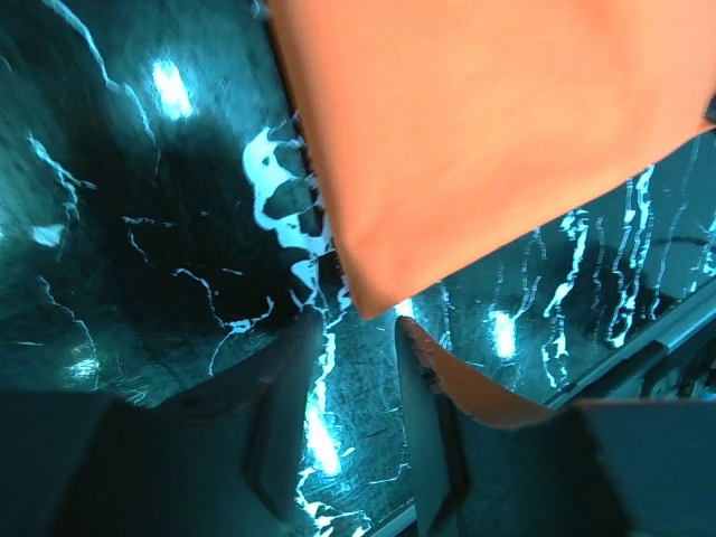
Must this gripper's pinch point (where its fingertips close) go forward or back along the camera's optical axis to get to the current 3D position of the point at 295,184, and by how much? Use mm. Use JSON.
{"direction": "back", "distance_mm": 19}

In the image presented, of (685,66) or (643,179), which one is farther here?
(643,179)

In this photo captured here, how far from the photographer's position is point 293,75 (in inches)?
4.52

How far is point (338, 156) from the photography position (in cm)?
12.3

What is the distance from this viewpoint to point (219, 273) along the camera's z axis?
0.129 metres

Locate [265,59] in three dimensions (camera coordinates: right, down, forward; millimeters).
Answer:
(-25, -56, 113)

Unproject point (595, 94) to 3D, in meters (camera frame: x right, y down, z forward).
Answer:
(0.092, -0.070, 0.169)

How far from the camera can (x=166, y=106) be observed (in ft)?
0.348

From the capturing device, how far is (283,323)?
148 millimetres

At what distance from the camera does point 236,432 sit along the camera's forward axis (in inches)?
2.42

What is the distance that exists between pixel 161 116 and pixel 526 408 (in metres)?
0.104

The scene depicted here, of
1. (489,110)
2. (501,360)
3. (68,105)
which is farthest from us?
(501,360)

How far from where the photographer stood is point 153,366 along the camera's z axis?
0.130 meters

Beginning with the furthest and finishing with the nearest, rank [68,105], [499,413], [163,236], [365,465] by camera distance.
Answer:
[365,465] > [163,236] > [68,105] > [499,413]

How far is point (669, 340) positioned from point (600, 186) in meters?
0.224

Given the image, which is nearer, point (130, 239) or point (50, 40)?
point (50, 40)

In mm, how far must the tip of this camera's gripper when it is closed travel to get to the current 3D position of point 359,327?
16

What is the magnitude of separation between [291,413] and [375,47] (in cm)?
9.9

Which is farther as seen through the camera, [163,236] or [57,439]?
[163,236]

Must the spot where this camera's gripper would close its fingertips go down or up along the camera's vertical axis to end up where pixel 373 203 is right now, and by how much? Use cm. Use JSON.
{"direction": "up", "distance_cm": 4.1}

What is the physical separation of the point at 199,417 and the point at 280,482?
0.040m

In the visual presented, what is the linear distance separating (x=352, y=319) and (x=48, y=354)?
0.093 m

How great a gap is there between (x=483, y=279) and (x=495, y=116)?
72mm

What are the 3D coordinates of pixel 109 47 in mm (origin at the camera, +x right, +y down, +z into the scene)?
(-56, -50, 96)

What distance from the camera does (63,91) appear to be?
0.095 m

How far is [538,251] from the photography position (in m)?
0.204

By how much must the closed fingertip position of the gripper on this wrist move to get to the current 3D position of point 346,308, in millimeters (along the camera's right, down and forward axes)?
(-3, -6, 10)
